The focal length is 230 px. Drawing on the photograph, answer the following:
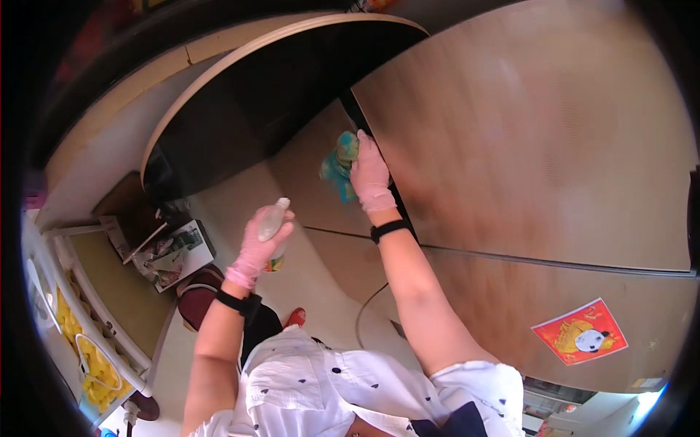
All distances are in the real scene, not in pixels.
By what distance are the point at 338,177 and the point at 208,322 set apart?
1.359 feet

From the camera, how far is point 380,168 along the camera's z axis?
17.62 inches

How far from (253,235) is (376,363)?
287 mm

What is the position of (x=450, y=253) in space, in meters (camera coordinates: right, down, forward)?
(0.191, 0.070, 0.463)

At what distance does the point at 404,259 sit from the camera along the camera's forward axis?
1.271 feet

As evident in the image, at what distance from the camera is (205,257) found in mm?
652

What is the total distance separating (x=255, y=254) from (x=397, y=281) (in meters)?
0.252

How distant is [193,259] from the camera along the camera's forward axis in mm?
633

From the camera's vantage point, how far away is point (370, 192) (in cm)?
43.5

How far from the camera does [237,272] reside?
33.1 cm

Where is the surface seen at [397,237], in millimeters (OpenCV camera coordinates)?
(63, 29, 408)

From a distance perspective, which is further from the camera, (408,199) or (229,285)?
(408,199)

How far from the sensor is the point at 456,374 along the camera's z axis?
0.679 ft

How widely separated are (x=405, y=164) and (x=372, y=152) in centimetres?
7.2

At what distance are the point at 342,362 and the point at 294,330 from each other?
27.0 cm

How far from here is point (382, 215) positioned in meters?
0.433

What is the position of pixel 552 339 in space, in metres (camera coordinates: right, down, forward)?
(0.435, 0.272, 0.324)

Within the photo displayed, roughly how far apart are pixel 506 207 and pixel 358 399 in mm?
343

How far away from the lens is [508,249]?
1.101 feet
